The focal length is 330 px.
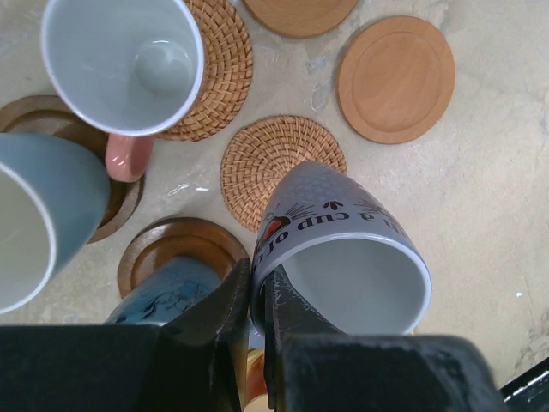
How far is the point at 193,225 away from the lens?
0.26m

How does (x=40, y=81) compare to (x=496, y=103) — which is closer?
(x=40, y=81)

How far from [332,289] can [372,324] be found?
0.03 meters

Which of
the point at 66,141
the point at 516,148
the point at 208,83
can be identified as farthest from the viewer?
the point at 516,148

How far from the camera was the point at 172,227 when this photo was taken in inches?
10.25

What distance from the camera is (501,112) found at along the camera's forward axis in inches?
10.52

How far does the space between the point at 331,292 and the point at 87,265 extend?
0.21 meters

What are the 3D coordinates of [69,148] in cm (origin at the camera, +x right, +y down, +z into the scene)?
(-12.8, -3.7, 20.3)

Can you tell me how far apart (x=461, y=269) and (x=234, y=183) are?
0.23 m

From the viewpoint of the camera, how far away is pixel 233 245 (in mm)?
271

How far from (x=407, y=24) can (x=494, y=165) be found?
14.0 cm

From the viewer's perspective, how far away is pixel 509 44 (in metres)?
0.25

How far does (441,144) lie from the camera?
27.1 centimetres

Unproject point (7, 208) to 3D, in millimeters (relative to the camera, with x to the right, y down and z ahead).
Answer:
(-161, 0, 195)

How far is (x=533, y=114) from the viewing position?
0.27 meters

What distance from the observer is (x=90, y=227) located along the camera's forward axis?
196 mm

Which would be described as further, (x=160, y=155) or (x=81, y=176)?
(x=160, y=155)
